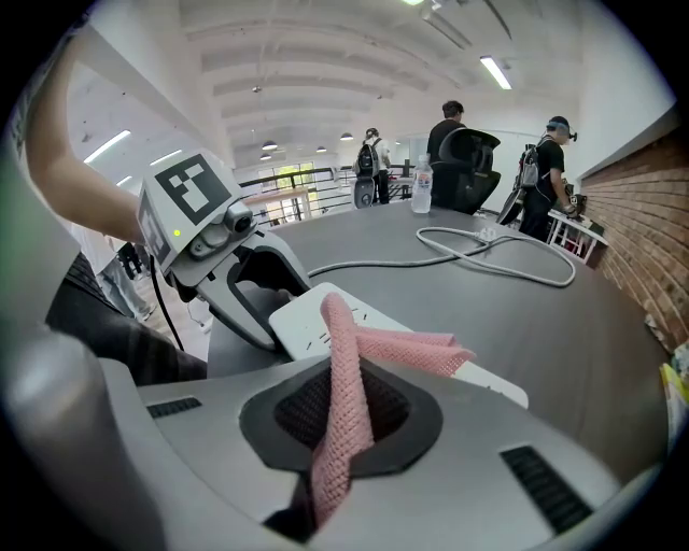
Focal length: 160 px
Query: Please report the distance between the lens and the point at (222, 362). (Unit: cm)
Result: about 14.0 cm
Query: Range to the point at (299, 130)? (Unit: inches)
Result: about 155.2 in
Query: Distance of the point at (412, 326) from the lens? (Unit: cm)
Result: about 16.8 cm
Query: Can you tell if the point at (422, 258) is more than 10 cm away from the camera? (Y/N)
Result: Y
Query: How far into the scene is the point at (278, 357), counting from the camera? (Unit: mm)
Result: about 147 mm
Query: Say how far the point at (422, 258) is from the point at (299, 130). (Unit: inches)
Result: about 233.1 in
